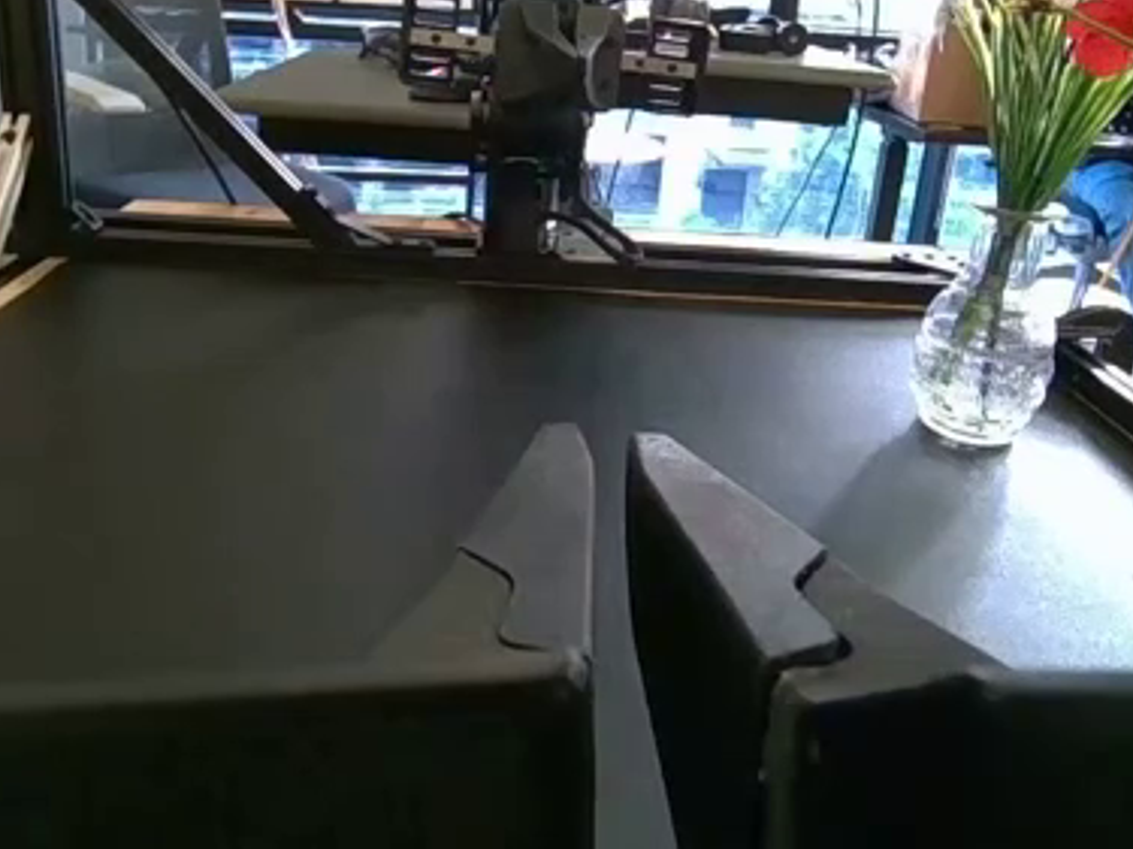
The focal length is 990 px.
breadth of the vase at [983, 355] ... 7 cm.
the vase at [983, 355] distance from lens ... 53 cm.
the vase at [983, 355] size along longest axis ... 13 cm.
